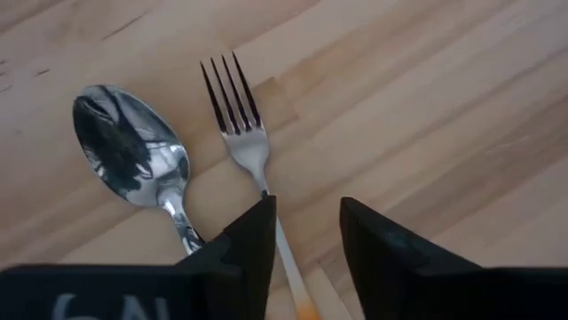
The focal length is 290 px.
the fork distance along gripper axis - 4.6 cm
lateral gap from the gripper to the fork - left 3.1 cm
gripper advance to level with the spoon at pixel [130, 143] - 2.7 cm
shift to point the gripper at the spoon - left 8.0 cm, up 2.0 cm
gripper-frame vertical shift to the fork - up 1.7 cm
